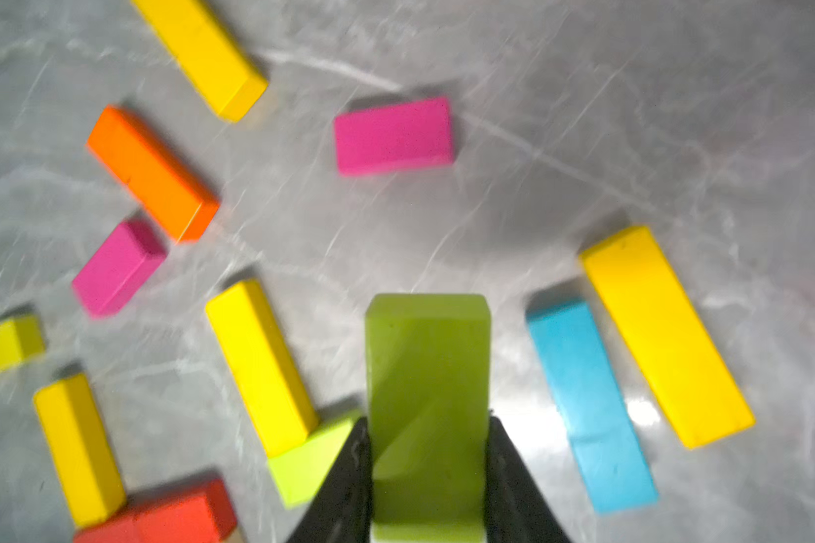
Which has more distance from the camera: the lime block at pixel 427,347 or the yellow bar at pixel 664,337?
yellow bar
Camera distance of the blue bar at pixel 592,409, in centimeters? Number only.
15.2
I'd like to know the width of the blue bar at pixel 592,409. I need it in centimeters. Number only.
2.8
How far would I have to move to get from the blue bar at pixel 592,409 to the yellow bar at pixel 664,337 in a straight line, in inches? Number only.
1.7
